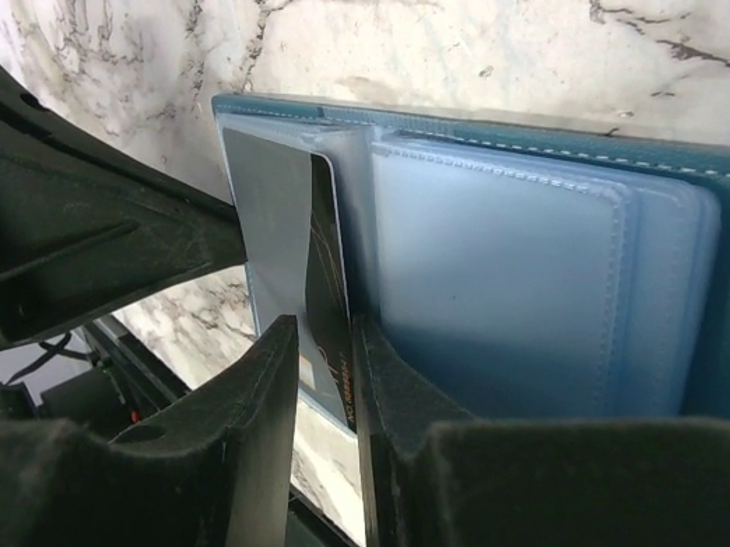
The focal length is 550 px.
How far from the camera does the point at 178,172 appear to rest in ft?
0.736

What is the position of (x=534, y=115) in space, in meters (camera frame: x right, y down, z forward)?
(0.030, -0.028, 0.096)

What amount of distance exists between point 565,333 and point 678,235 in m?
0.026

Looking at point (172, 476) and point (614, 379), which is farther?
point (614, 379)

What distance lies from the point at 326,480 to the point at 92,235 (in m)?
0.134

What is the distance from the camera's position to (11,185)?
0.154 metres

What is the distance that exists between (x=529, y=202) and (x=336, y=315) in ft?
0.230

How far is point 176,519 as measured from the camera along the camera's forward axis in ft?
0.173

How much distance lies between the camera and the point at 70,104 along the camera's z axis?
30.5 centimetres

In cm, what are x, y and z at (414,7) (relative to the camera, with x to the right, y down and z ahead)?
(1.0, -5.2, 10.6)

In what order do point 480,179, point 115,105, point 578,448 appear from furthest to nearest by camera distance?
point 115,105 > point 480,179 > point 578,448

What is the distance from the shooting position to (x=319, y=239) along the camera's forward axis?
140 mm

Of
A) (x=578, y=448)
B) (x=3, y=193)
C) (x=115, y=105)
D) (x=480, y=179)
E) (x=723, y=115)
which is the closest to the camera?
(x=578, y=448)

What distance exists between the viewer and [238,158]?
159 mm

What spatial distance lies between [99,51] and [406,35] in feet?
0.625

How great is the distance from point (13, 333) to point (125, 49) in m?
0.123

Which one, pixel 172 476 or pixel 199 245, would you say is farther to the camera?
pixel 199 245

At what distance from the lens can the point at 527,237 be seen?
0.307ft

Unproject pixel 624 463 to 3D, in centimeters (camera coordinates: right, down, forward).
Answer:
(1.5, 1.1, 3.3)

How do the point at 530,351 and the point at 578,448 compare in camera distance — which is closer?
the point at 578,448

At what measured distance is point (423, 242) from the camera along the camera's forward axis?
0.114 m

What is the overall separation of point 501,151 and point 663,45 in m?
0.029

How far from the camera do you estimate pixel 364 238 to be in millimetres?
131
